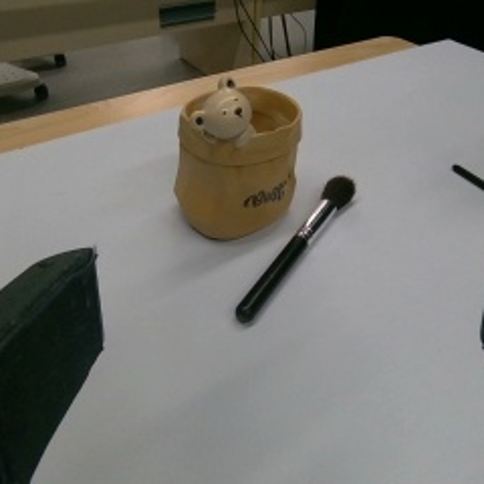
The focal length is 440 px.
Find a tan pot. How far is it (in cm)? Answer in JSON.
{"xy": [236, 176], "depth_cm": 26.4}
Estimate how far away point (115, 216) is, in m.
0.31
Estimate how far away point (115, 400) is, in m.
0.21
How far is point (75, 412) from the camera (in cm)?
20.7
